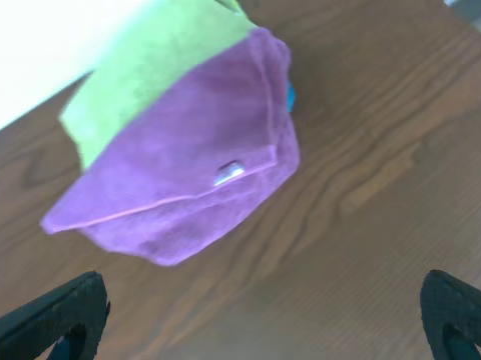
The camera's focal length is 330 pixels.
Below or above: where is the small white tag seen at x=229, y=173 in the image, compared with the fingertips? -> Above.
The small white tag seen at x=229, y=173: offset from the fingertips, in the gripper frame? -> Left: 2.9 cm, down: 5.3 cm, forward: 21.2 cm.
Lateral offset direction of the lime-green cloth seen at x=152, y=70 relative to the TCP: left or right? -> Left.
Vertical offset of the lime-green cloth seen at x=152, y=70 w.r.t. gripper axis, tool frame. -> Up: 3.2 cm.
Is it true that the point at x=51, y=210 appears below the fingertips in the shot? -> No.
